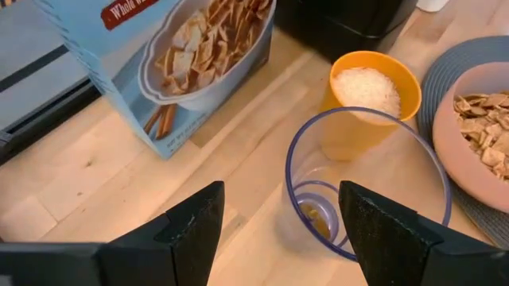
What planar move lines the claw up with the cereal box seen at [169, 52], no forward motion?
left: 7.4 cm, then up: 5.5 cm

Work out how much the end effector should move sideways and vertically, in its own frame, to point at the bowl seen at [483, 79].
right: 24.3 cm, then up: 2.7 cm

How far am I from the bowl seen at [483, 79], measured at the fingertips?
roughly 31.5 cm

